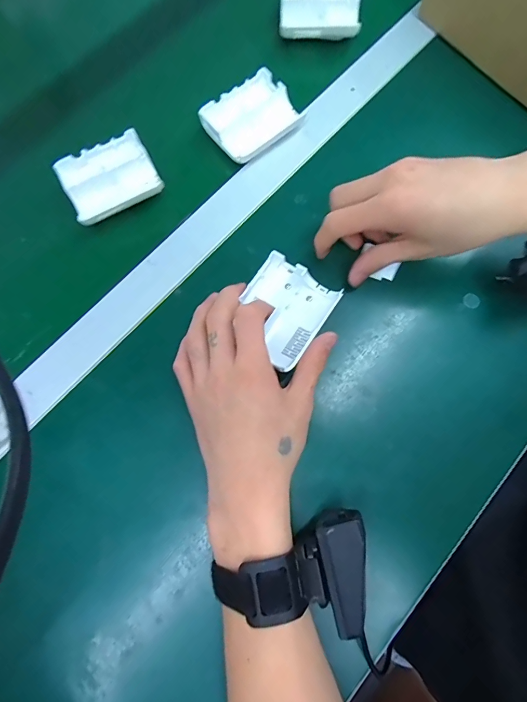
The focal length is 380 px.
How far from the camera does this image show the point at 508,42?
0.342m

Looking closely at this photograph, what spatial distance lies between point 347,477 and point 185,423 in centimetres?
13.4

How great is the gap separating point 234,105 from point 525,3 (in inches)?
10.09

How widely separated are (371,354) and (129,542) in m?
0.235

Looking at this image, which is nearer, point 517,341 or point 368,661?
point 368,661

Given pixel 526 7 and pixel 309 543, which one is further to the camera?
pixel 526 7

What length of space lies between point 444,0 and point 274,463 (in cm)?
45.1

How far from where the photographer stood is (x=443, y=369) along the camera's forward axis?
0.314 m

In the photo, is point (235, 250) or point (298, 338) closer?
point (298, 338)

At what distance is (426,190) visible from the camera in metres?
0.254

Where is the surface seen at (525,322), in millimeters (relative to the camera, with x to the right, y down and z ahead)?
(220, -24, 316)

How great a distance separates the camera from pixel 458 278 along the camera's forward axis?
327 mm

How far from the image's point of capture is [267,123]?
36.0 cm

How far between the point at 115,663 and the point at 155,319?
0.819 feet

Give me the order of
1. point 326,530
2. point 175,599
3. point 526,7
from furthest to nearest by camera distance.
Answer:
point 526,7
point 175,599
point 326,530

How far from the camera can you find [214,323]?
0.277 meters

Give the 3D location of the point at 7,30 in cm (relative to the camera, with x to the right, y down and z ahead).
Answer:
(-49.2, -61.6, 72.1)

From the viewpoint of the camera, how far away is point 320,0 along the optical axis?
0.379 metres

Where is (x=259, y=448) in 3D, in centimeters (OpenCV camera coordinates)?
(-0.3, 6.2, 24.0)

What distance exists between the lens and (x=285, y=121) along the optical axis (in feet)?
1.185

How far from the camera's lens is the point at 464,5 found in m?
0.345

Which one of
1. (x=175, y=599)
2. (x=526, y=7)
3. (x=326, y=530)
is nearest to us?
(x=326, y=530)

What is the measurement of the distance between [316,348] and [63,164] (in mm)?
282
